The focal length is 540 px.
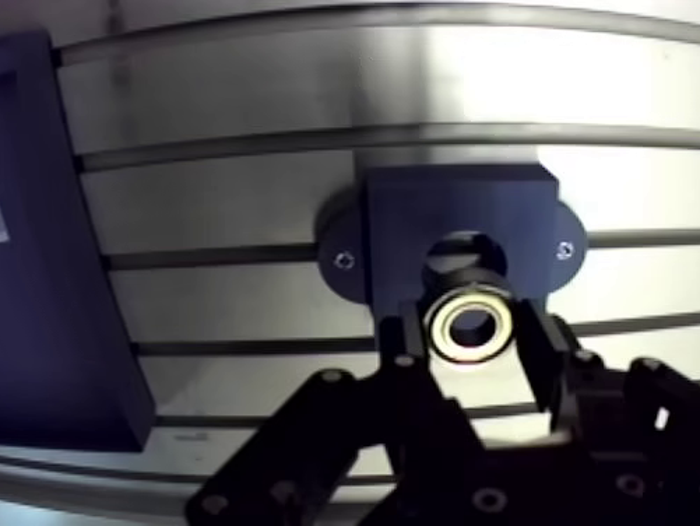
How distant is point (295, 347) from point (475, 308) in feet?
0.390

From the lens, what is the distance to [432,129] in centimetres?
21.6

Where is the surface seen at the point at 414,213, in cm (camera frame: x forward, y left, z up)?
(20.1, -2.4, 1.9)

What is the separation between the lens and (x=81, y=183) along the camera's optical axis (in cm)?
22.4

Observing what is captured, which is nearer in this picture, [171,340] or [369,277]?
[369,277]

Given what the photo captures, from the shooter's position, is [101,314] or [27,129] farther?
[101,314]

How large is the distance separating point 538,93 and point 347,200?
3.62 inches

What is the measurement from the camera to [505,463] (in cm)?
9.3

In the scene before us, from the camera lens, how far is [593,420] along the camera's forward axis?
99 mm

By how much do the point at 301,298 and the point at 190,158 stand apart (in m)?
0.081

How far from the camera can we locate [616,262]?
0.774 ft

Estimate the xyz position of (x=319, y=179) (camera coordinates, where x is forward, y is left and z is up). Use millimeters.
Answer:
(221, 13, 34)

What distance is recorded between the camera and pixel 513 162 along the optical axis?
214 mm

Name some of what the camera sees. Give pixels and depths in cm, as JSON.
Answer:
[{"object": "tray", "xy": [31, 337], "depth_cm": 25.3}]

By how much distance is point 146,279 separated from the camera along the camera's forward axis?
0.244 meters

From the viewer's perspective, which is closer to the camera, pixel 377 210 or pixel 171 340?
pixel 377 210

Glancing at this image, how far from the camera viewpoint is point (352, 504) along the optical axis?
12.27 inches

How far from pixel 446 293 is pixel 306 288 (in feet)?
0.294
